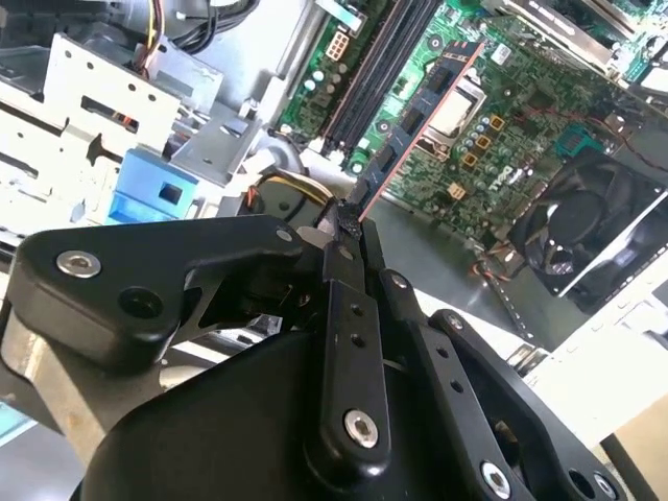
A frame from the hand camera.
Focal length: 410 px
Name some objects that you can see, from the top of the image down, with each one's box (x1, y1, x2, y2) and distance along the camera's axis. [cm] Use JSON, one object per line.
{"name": "green motherboard", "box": [281, 0, 646, 241], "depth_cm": 35.4}
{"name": "black cable bundle", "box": [173, 0, 260, 55], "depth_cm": 31.7}
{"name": "black cooling fan", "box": [508, 148, 668, 313], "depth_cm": 27.7}
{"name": "blue plastic latch", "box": [106, 149, 198, 224], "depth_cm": 22.0}

